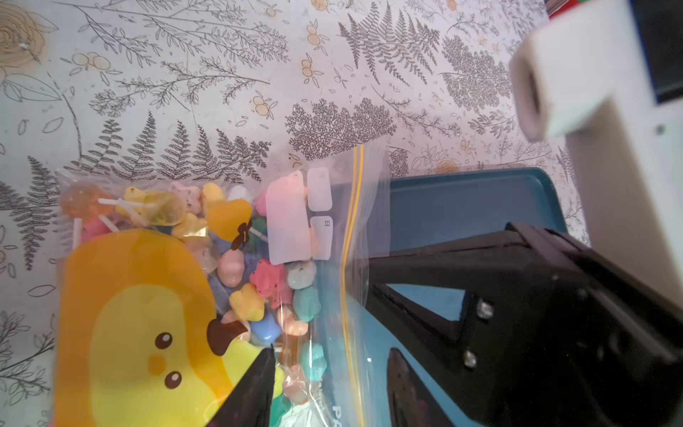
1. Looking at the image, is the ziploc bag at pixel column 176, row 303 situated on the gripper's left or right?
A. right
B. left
B. left
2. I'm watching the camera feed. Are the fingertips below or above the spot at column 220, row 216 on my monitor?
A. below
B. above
A. below
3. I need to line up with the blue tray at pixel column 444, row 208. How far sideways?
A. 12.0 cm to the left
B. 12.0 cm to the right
B. 12.0 cm to the right
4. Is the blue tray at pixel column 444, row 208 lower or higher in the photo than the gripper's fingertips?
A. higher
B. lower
A. higher
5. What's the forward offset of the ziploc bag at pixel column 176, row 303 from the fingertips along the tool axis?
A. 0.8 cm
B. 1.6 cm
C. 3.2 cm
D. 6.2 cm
C. 3.2 cm
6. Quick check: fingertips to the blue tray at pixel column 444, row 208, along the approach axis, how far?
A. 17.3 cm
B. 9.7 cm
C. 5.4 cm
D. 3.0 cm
A. 17.3 cm
